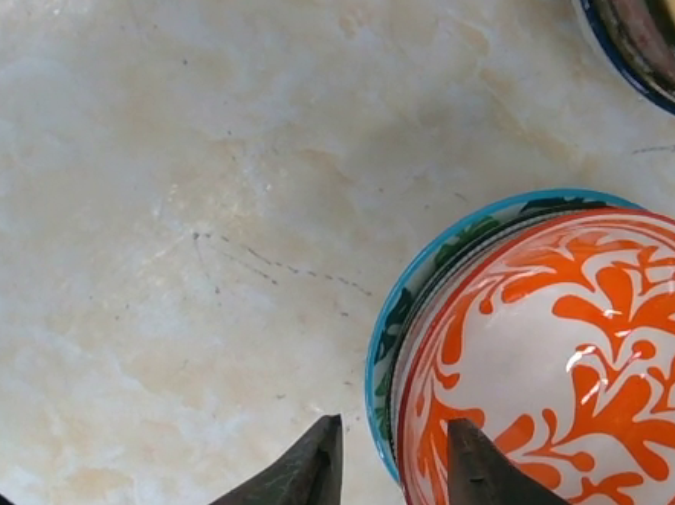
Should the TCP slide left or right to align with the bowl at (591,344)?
right
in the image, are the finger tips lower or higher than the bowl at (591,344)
lower
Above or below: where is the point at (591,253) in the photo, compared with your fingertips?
above
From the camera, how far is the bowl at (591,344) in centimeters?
around 17.6 centimeters
